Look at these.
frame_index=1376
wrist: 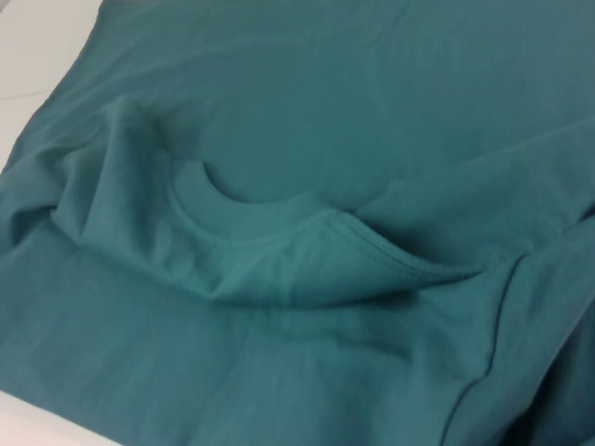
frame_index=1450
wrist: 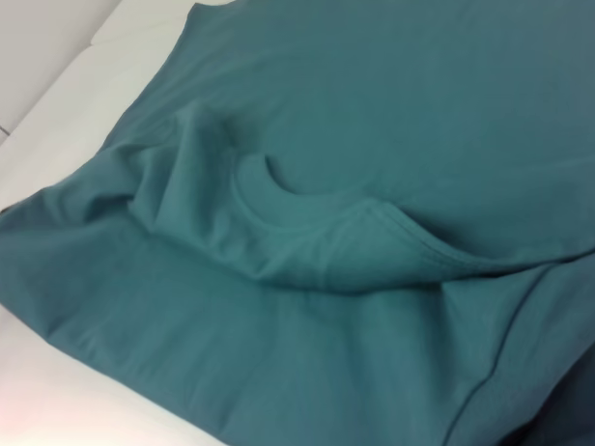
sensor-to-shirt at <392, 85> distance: 0.39 m.
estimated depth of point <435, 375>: 0.23 m.
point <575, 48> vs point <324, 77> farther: Point <324, 77>.
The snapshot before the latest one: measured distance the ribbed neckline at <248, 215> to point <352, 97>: 0.10 m.
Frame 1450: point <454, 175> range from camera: 0.30 m.
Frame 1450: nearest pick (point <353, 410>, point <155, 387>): Point <353, 410>.
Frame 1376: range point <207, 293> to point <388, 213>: 0.11 m.
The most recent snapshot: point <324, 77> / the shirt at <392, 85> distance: 0.07 m.
